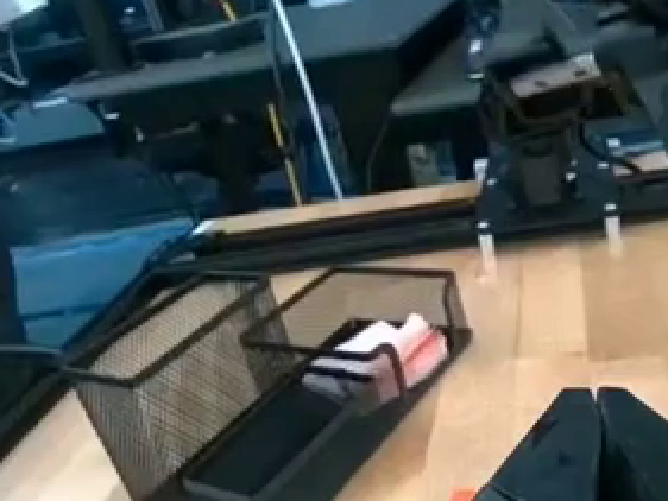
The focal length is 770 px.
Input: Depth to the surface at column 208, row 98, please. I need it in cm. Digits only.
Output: 104.1
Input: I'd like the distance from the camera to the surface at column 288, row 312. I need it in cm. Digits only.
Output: 53.9
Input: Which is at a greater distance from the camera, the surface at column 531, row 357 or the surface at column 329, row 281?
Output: surface at column 329, row 281
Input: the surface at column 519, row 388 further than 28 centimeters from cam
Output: Yep
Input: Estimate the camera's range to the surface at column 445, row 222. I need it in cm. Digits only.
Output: 69.1
